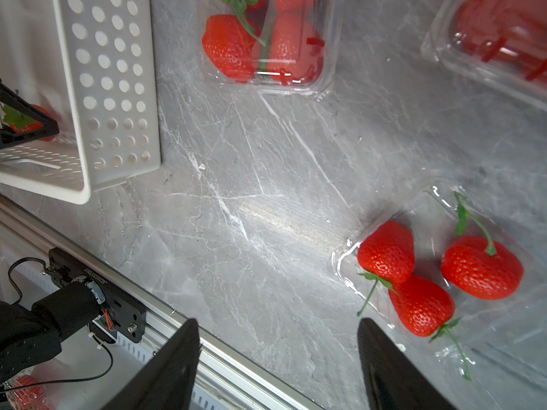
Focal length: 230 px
Q1. Fingertips: closer than 40 cm to the strawberry at (227, 41)? True or false?
A1. true

Q2. The white perforated basket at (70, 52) left of the gripper? True or false?
A2. true

Q3. Shift the hand to face the container at (291, 66): how much over and up or down (centimeters)?
A3. right: 0.6 cm, up: 9.4 cm

